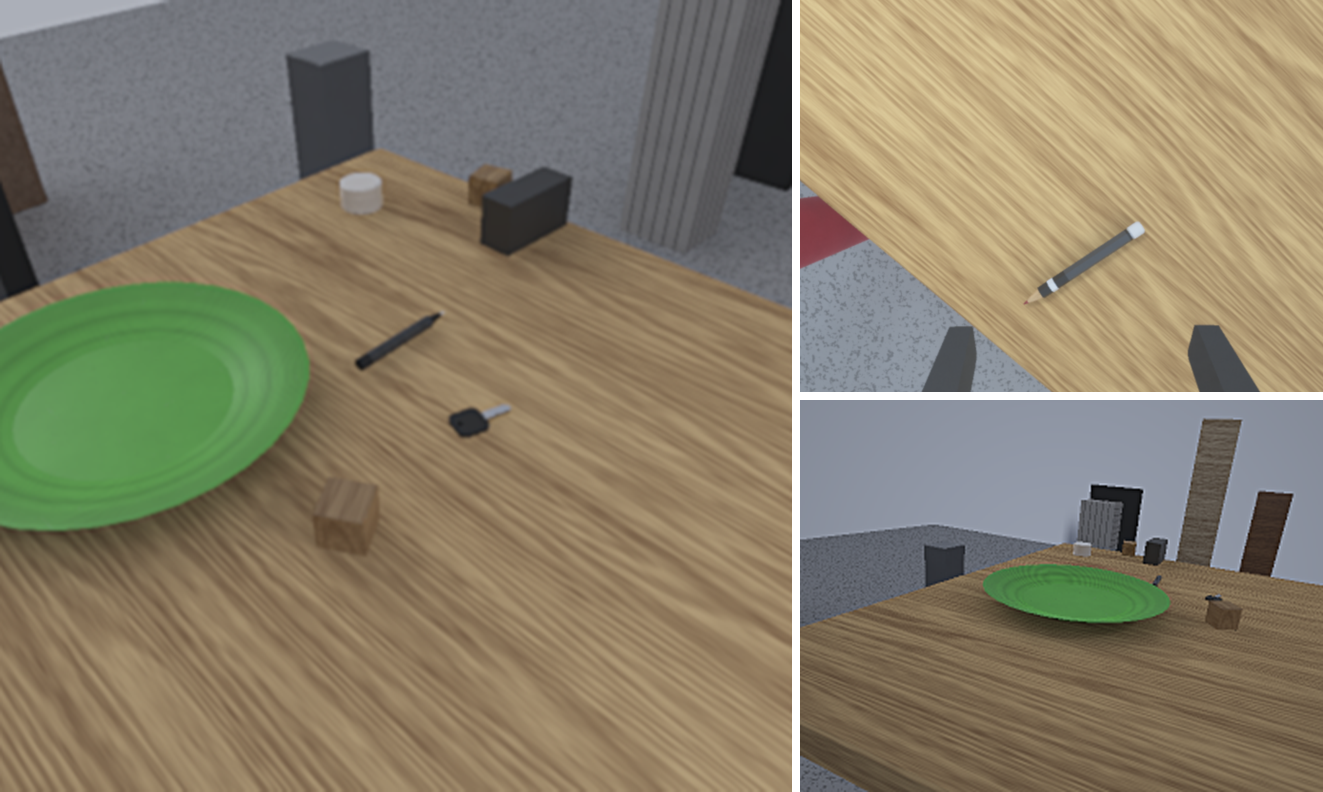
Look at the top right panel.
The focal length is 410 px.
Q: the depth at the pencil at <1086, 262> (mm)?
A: roughly 283 millimeters
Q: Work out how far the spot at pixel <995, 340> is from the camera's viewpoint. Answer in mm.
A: roughly 292 millimeters
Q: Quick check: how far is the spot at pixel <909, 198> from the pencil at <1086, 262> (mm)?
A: roughly 130 millimeters
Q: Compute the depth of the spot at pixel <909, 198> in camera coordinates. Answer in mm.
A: roughly 282 millimeters
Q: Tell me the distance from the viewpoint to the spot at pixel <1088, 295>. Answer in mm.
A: roughly 293 millimeters
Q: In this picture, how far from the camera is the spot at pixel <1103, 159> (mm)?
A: roughly 287 millimeters
